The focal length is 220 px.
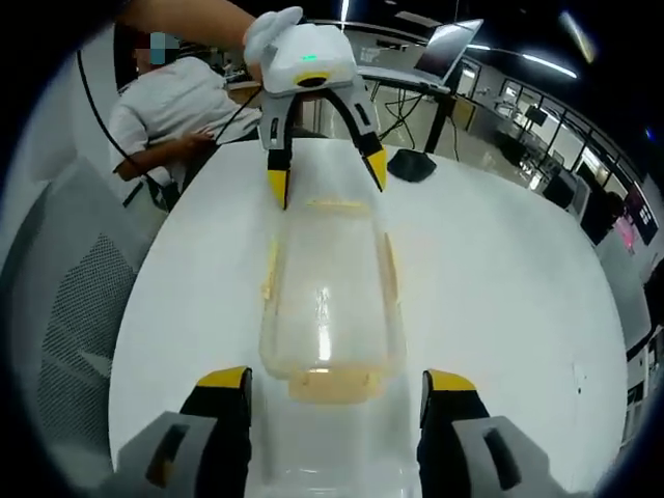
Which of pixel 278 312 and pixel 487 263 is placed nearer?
pixel 278 312

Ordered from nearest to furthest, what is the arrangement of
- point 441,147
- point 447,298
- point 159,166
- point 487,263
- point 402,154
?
1. point 447,298
2. point 487,263
3. point 402,154
4. point 159,166
5. point 441,147

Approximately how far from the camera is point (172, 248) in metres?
0.201

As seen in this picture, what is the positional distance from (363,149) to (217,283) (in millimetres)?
193

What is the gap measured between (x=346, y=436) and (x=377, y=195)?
26.9 cm

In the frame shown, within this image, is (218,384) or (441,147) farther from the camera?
(441,147)

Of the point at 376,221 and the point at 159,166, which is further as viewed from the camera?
the point at 159,166

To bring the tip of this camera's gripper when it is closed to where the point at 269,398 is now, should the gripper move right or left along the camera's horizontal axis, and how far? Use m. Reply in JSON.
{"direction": "left", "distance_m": 0.058}

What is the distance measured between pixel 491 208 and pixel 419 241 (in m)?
0.207

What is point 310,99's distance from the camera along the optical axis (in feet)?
0.613

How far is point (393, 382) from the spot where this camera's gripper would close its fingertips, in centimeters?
5.5

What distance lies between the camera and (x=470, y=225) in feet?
0.866

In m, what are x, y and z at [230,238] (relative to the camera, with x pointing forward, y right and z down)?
(0.215, -0.109, -0.029)

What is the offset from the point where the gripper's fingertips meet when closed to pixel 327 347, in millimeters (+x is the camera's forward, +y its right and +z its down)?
(34, -16, 8)

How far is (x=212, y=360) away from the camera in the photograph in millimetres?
144

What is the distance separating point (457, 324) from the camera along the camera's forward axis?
179 mm

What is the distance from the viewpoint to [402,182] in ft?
0.994

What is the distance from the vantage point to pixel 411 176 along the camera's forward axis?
0.300 meters

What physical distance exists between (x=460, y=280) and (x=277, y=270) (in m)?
0.189

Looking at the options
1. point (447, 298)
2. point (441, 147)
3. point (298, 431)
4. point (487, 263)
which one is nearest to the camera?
point (298, 431)

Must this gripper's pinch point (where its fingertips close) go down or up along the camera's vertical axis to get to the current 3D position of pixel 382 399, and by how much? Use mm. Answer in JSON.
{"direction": "down", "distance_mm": 47}

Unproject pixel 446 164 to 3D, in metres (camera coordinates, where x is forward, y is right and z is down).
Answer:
(0.370, 0.233, -0.206)

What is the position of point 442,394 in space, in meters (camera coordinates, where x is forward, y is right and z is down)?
(0.076, 0.049, 0.058)

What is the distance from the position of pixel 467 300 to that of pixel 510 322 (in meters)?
0.070

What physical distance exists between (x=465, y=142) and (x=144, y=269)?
12.563 ft

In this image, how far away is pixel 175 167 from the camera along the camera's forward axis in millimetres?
489

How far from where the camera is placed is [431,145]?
59.3 centimetres
